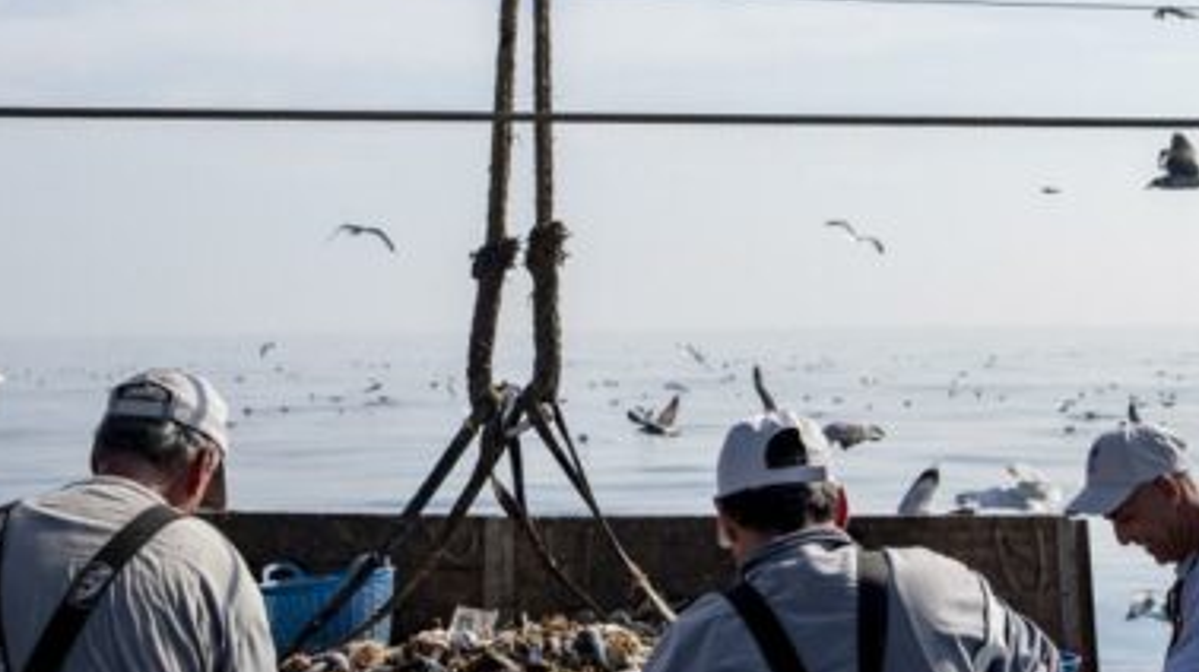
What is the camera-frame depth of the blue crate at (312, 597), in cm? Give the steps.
Edge pixels: (260, 593), (395, 592)
Actual span across the view ≈ 39.4 cm
Apparent span = √((395 - 260)² + (593 - 592)²) = 135 px
Focal length ≈ 1760 px
Depth = focal length · actual span / apparent span = 1760 · 39.4 / 135 = 513.7 cm
